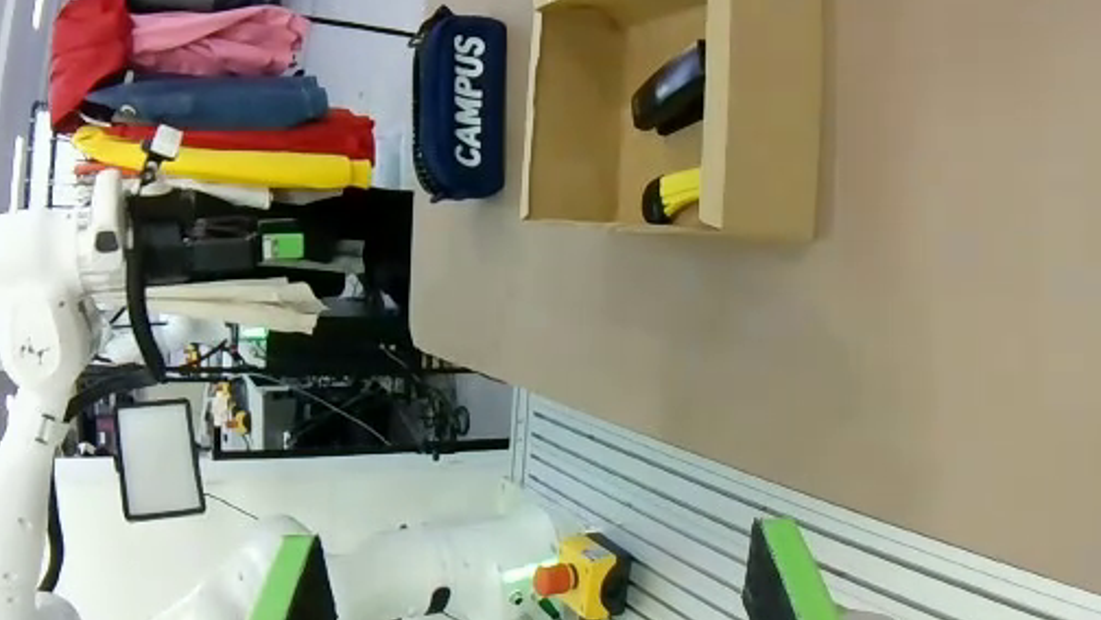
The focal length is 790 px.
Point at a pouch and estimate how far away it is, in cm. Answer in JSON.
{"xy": [462, 103], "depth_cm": 83.7}
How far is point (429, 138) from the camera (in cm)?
83.3
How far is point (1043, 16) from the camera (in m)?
0.332
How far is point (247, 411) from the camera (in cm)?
312.8
